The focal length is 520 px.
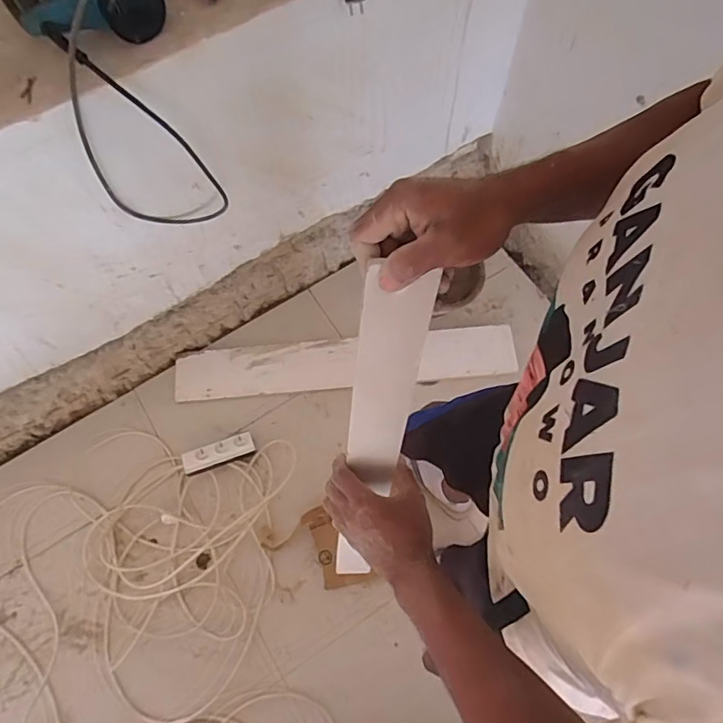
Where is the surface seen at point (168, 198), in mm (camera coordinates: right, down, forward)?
(-399, -338, 1082)

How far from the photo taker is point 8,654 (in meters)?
1.336

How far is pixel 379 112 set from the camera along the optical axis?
1.224 meters

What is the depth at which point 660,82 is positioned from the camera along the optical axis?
107.3 cm

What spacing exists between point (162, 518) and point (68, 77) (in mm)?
1060

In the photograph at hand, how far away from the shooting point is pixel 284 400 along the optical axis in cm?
154.6

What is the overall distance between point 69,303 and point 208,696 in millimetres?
999

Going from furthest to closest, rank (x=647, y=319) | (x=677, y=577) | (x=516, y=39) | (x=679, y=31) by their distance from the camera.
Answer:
(x=516, y=39) > (x=679, y=31) > (x=647, y=319) > (x=677, y=577)

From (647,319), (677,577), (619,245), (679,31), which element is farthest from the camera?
(679,31)

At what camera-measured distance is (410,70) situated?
1164 millimetres

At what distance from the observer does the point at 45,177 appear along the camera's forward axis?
2.957 ft

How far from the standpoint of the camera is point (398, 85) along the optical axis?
46.56 inches

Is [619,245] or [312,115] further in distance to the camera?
[312,115]

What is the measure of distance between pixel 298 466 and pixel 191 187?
77.7 cm

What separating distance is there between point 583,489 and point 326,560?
1.272 m

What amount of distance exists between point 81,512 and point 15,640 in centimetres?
33.8

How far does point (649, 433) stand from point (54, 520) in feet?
5.339

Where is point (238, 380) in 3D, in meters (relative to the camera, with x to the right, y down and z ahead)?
(-0.370, 0.058, 1.567)

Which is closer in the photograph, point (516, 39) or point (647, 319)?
point (647, 319)

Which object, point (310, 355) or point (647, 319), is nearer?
point (647, 319)

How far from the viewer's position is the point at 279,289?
165.5cm

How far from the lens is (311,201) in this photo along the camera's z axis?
53.52 inches

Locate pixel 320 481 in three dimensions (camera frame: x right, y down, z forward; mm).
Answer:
(-115, 337, 1467)
